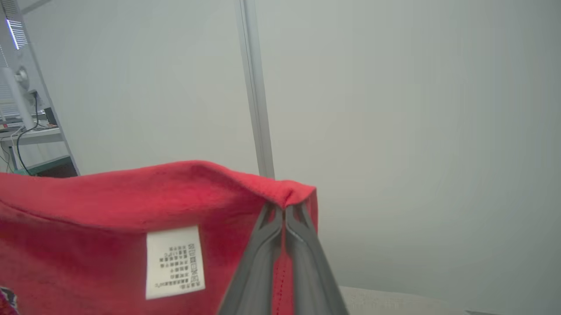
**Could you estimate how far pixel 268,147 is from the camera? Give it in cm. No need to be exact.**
70 cm

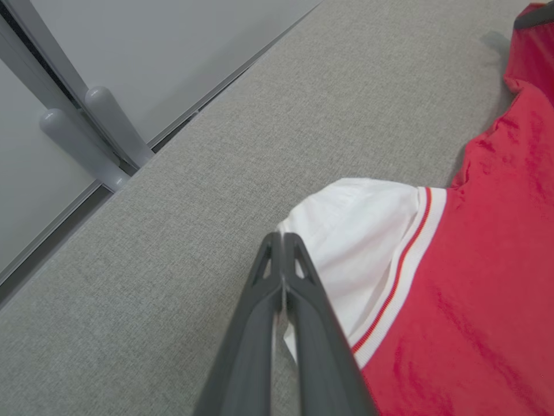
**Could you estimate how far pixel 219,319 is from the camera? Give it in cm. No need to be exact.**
17 cm

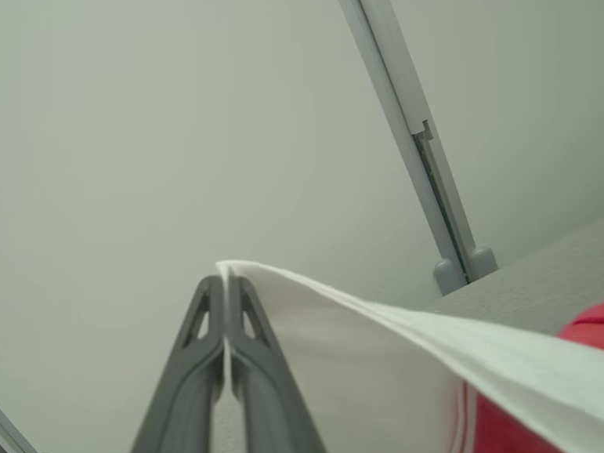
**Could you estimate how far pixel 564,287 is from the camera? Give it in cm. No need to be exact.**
39 cm

